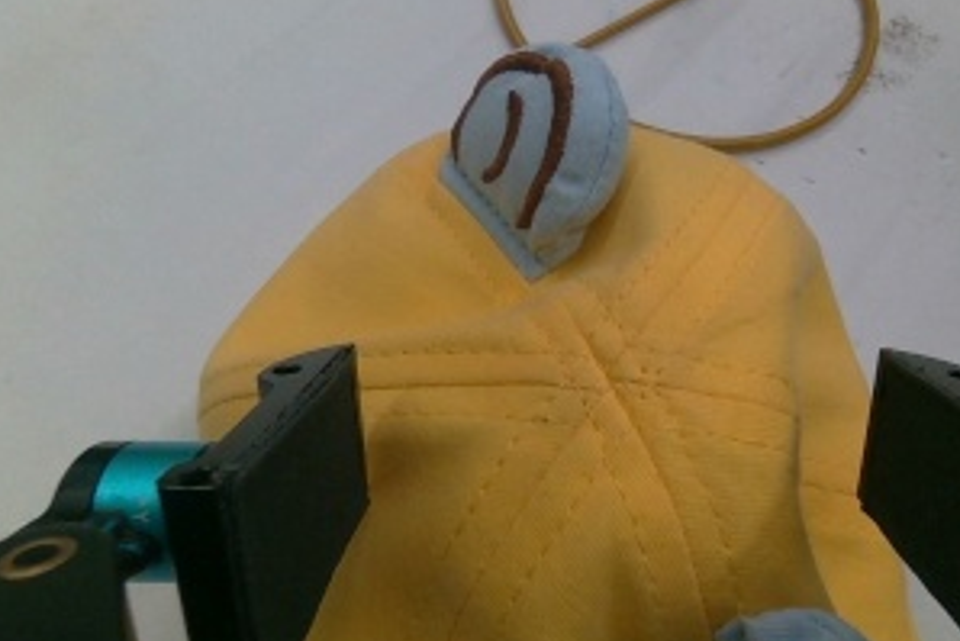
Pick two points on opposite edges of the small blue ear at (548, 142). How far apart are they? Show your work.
Actual size ≈ 3.3 cm
Opposite edges: (478, 213), (613, 79)
Size in pixels = √((613 − 478)² + (213 − 79)²) = 190 px
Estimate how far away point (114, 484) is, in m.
0.074
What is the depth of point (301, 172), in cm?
23.9
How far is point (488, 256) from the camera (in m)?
0.122
